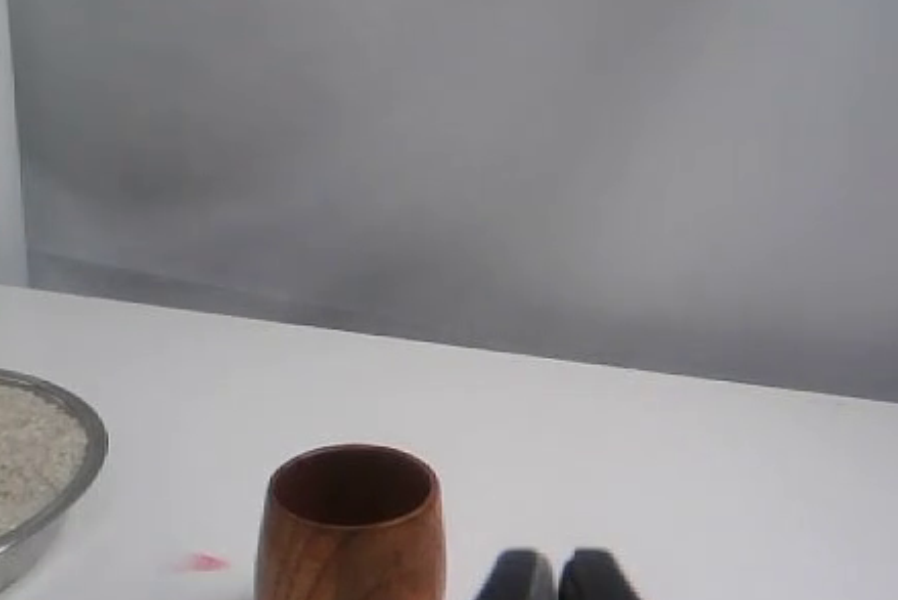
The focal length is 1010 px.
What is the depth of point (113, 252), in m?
0.895
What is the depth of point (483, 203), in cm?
79.9
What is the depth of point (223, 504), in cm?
51.7
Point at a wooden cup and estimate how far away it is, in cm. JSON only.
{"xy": [352, 547], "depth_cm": 36.1}
